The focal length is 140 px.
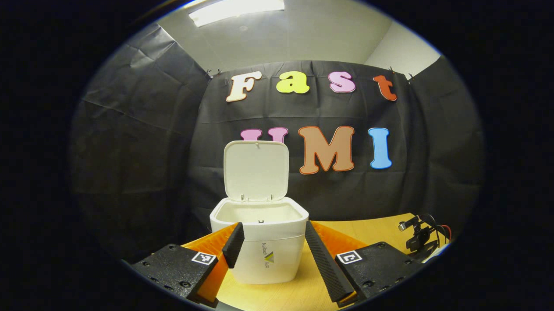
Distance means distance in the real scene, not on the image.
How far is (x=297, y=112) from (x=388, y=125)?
607mm

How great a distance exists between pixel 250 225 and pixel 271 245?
0.221ft

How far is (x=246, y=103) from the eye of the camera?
86.1 centimetres

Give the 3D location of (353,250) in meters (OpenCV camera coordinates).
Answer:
(0.055, 0.077, 0.065)

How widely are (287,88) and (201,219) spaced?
4.001 ft

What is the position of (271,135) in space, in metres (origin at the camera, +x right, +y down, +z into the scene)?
(-0.032, -0.133, 0.794)

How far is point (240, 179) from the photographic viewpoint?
14.24 inches

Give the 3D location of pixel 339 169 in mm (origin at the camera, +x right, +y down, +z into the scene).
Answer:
(351, 91, 713)

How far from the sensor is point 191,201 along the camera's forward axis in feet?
2.72

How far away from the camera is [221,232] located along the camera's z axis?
0.11m

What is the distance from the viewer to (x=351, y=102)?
0.72 m

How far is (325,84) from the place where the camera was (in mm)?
780

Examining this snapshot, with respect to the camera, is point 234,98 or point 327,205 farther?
point 234,98

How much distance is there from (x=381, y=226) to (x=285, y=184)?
24.09 inches

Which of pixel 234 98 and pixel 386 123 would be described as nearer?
pixel 386 123

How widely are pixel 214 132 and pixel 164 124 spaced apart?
36.7 centimetres

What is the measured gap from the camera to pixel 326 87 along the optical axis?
0.78 metres

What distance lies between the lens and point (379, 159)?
655 mm

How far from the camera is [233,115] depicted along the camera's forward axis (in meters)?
0.87

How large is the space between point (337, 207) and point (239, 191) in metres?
0.61
